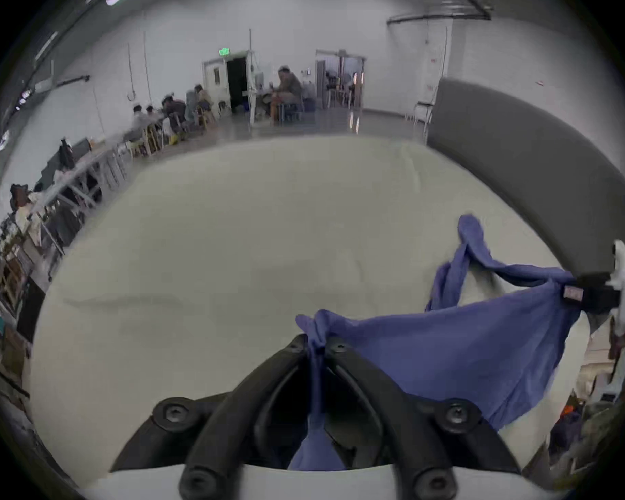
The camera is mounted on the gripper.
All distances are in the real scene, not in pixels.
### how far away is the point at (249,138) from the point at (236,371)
135.3 in.

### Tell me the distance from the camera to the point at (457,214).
19.0 in.

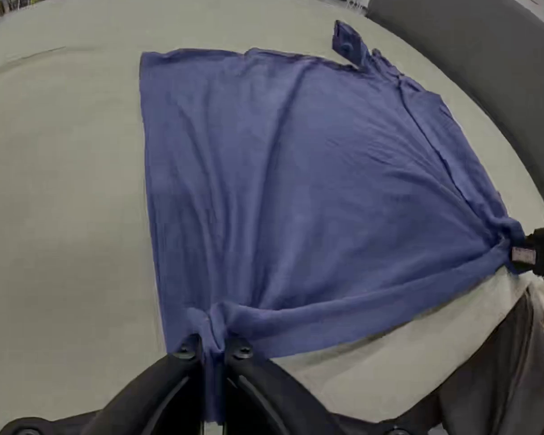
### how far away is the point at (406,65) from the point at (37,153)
34.7 in.

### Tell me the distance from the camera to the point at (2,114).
6.7 in.

